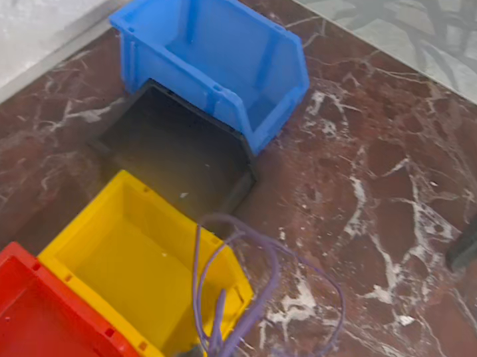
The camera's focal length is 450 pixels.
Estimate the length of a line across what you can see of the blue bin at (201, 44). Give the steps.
Actual size ≈ 26.0 cm
Edge pixels: (121, 9), (293, 111)
Size in the image = √((293 − 121)² + (111 − 9)²) = 200 px
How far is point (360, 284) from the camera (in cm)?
52.4
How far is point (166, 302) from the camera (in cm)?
47.9
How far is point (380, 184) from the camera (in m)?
0.61
